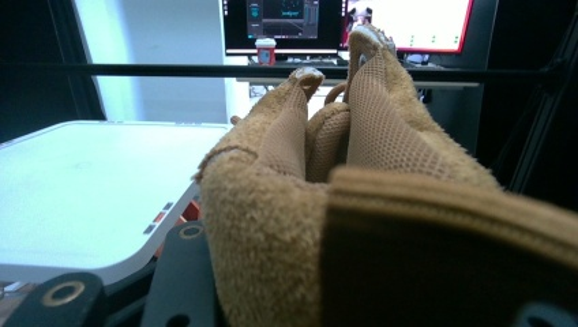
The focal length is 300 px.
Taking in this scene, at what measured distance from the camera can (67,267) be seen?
15.6 centimetres

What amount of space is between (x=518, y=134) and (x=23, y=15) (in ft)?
6.264

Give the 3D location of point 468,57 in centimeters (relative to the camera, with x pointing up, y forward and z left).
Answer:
(48.0, 134.2, -82.1)

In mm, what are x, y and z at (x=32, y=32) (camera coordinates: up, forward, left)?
(482, 1083, 942)

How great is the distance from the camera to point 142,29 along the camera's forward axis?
4.877 feet

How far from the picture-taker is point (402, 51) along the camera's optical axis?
1.474 m

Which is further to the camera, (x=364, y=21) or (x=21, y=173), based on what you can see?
(x=364, y=21)

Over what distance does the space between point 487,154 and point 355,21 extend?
0.904m

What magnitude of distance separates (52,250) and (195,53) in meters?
1.551

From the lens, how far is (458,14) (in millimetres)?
1311

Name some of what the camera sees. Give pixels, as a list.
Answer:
- padded collar (383, 191)

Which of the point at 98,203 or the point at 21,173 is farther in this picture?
the point at 21,173

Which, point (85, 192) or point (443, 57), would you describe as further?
point (443, 57)

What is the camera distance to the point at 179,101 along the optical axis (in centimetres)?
169.6

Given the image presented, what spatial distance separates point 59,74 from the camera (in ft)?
3.661

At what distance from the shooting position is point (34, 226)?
0.192m

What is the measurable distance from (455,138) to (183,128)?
153.4 cm

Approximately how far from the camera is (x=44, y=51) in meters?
1.114
